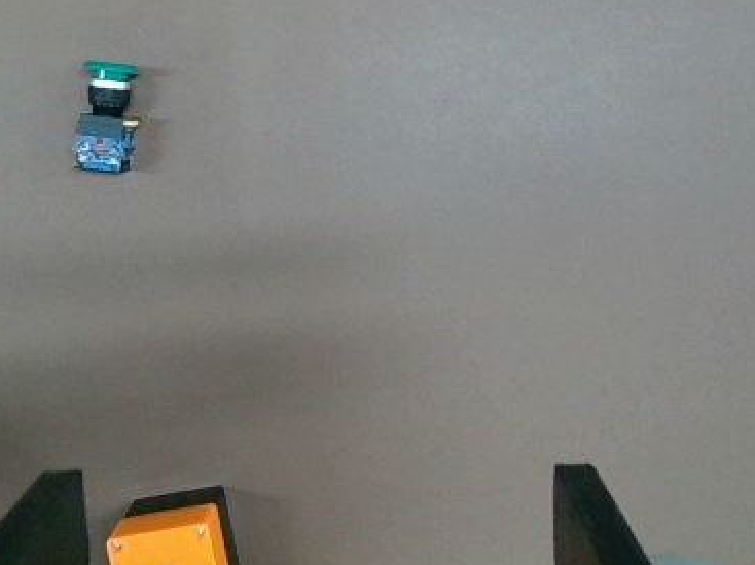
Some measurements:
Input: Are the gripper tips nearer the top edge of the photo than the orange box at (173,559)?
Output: yes
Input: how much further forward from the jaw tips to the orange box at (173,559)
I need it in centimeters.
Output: 36.0
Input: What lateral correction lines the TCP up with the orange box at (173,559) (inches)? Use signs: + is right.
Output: -4.9
